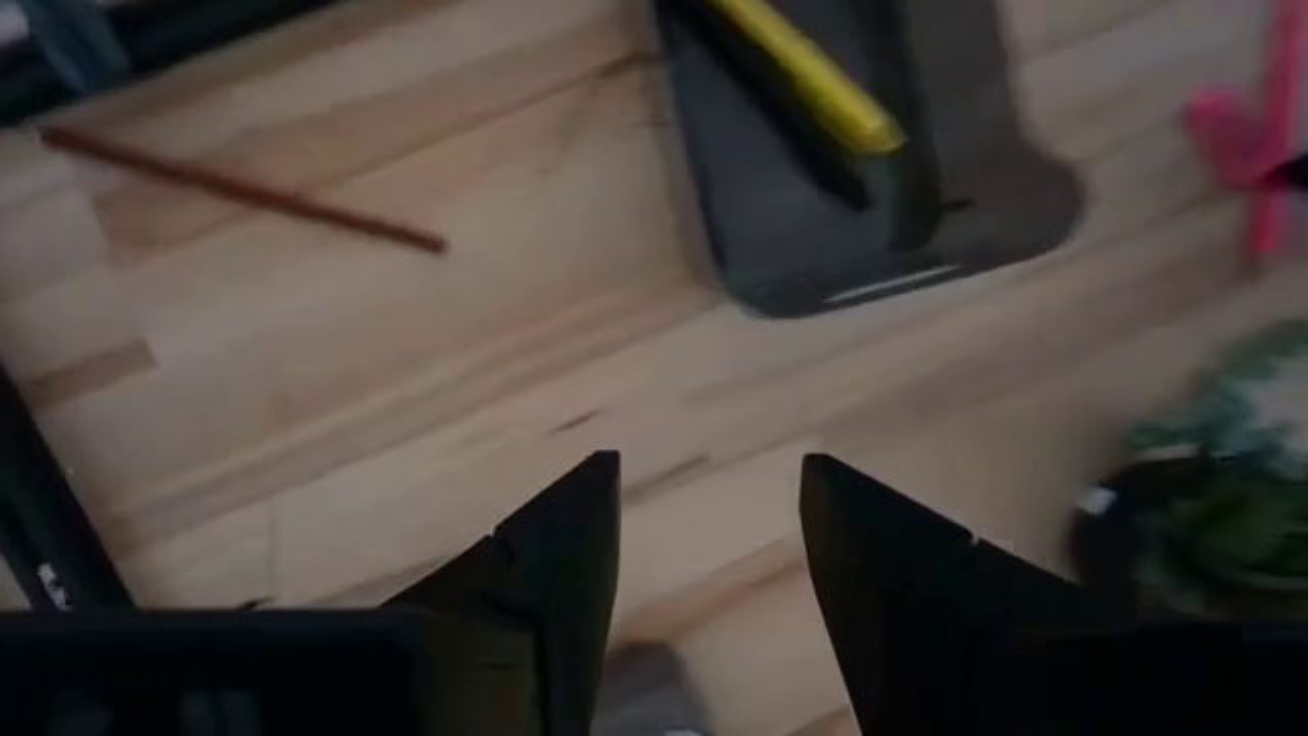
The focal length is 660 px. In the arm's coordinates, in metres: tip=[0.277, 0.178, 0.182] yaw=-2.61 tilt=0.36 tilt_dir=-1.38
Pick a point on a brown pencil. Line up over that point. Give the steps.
Brown pencil: at (242, 189)
Spot straight below the gripper: (629, 412)
Gap right in the image ≈ -0.163 m
Gap up in the image ≈ 0.097 m
Image right, in the arm's axes = (cos(yaw), sin(yaw)) = (cos(-2.61), sin(-2.61)) = (-0.862, -0.507)
Image up, in the arm's axes = (-sin(yaw), cos(yaw)) = (0.507, -0.862)
Move = gap right × image right + gap up × image up = -0.163 × (-0.862, -0.507) + 0.097 × (0.507, -0.862) = (0.190, -0.001) m
Target = tip + move = (0.277, 0.178) + (0.190, -0.001) = (0.467, 0.177) m
Length of the move = √(0.190² + (-0.001)²) = 0.190 m
Already lined up (within 0.02 m)? 0.190 ≥ 0.02, so no
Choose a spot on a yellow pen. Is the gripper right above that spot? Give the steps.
Yellow pen: at (806, 74)
Spot straight below the gripper: (629, 412)
Gap right in the image ≈ 0.076 m
Gap up in the image ≈ 0.147 m
Image right, in the arm's axes = (cos(yaw), sin(yaw)) = (cos(-2.61), sin(-2.61)) = (-0.862, -0.507)
Image up, in the arm's axes = (-sin(yaw), cos(yaw)) = (0.507, -0.862)
Move = gap right × image right + gap up × image up = 0.076 × (-0.862, -0.507) + 0.147 × (0.507, -0.862) = (0.009, -0.165) m
Target = tip + move = (0.277, 0.178) + (0.009, -0.165) = (0.286, 0.013) m
Length of the move = √(0.009² + (-0.165)²) = 0.165 m
Lined up (within 0.02 m)? 0.165 ≥ 0.02, so no
